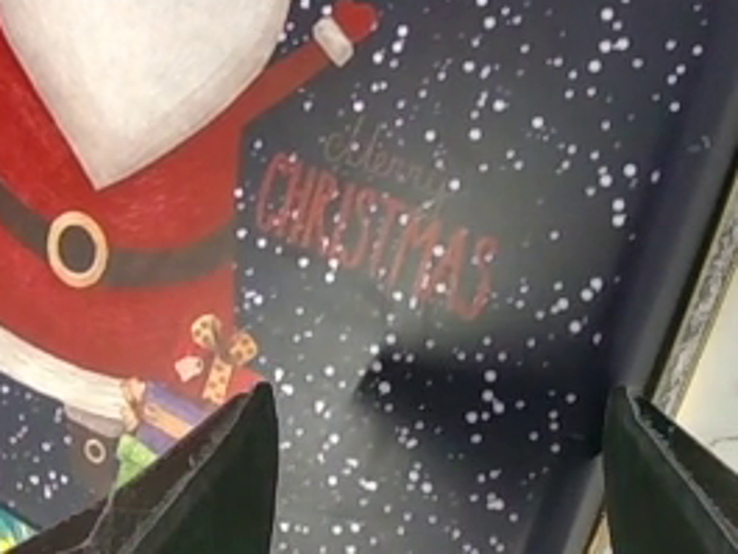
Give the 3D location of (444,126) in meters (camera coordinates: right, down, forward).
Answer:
(0.011, -0.021, 0.149)

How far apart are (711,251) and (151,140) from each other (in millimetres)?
89

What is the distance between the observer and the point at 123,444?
186 millimetres

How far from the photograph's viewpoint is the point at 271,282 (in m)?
0.167

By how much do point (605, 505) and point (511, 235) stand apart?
0.040 meters

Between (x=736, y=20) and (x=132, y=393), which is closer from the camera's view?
(x=736, y=20)

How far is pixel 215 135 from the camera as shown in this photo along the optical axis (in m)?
0.170

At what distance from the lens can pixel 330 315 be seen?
16.2cm

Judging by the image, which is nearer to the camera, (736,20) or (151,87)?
(736,20)

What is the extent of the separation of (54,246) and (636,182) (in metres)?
0.104

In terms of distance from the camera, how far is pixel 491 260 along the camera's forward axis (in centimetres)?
14.7

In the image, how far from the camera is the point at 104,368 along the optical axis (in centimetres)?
18.7

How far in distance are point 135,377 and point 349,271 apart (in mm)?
47

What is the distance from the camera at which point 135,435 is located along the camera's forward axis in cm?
18.5

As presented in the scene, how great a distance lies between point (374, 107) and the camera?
155mm

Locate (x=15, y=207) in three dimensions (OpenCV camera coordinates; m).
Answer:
(-0.061, -0.012, 0.194)

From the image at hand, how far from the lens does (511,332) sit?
0.478ft

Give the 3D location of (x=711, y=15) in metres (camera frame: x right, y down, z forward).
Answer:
(0.041, -0.031, 0.127)

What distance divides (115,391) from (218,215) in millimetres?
38

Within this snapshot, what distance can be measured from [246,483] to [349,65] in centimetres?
6.2
